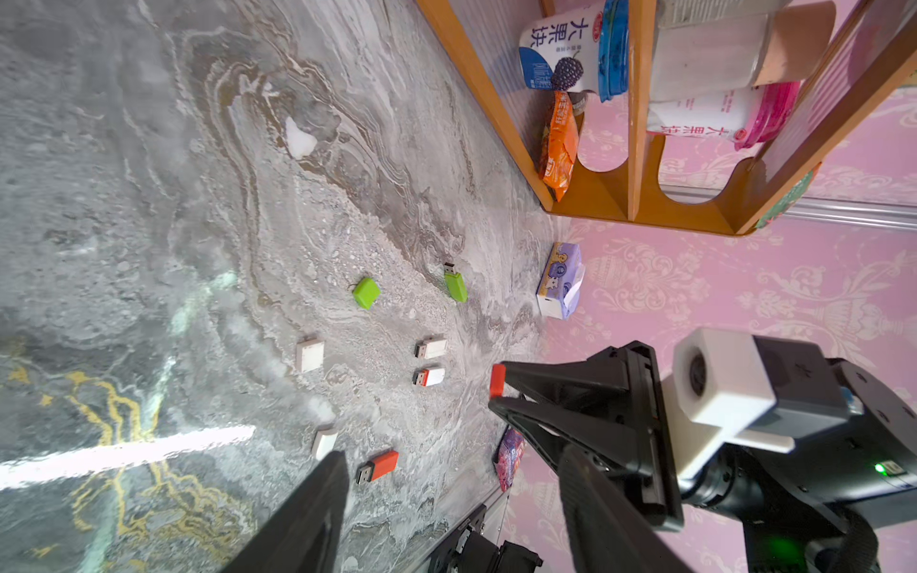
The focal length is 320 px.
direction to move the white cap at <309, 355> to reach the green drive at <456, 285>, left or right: right
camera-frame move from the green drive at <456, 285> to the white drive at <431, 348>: 2.8 centimetres to the left, 6.4 centimetres down and 0.7 centimetres back
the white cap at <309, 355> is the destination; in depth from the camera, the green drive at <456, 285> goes closer
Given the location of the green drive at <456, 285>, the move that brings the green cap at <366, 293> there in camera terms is 7.0 centimetres to the right, 0.4 centimetres up and 10.6 centimetres forward.
